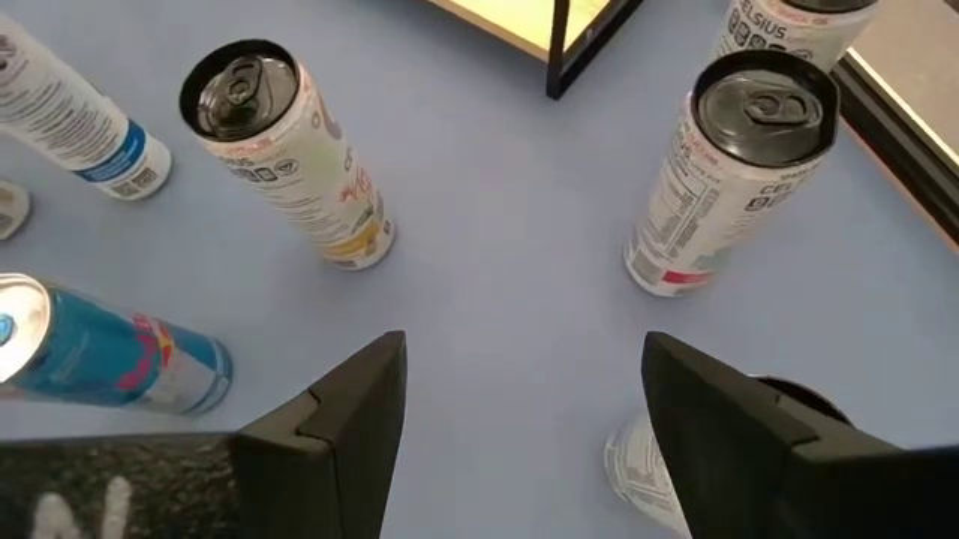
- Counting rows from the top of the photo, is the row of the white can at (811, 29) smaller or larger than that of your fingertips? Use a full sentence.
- The row number is smaller for the white can at (811, 29).
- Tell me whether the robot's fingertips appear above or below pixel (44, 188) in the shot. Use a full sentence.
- In the shot, the robot's fingertips are below pixel (44, 188).
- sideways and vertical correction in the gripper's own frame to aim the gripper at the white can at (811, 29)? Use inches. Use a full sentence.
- To line the gripper up with the white can at (811, 29) in its own frame, it should move 4.9 in to the right and 3.1 in up.
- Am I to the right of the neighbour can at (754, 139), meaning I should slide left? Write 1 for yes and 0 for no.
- 0
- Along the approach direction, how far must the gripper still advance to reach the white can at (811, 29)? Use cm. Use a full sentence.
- The approach depth from the fingertips to the white can at (811, 29) is about 12.9 cm.
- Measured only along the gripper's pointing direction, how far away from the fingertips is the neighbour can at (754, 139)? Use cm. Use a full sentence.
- Ignoring sideways offset, the neighbour can at (754, 139) is ahead of the fingertips along the tool axis by 8.9 cm.
